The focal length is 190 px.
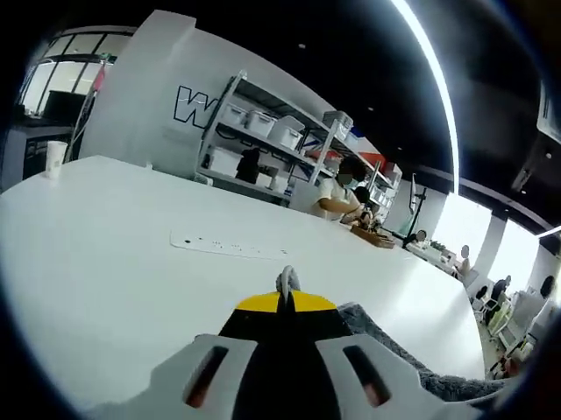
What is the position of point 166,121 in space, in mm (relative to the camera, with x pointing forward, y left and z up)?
(1834, 1496, 1136)

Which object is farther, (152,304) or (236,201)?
(236,201)

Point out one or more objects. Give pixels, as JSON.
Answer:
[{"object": "white bench", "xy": [105, 236]}]

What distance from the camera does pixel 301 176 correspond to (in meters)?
3.14

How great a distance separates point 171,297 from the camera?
0.16 m

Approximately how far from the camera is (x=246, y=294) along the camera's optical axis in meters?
0.23

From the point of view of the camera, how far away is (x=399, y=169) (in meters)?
4.51

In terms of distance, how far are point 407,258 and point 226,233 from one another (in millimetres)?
1235

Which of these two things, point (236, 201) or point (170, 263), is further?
point (236, 201)

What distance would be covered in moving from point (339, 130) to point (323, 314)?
116.75 inches

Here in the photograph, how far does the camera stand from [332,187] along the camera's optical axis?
4.957ft

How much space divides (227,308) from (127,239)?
188 millimetres

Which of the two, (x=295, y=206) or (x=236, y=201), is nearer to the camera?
(x=236, y=201)

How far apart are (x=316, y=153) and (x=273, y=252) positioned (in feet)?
8.96

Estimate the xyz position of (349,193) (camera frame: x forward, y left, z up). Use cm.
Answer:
(159.0, -59.1, 14.1)

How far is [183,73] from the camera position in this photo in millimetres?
1660

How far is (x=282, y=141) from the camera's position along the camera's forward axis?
2106mm

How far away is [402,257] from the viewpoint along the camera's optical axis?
1.02 meters
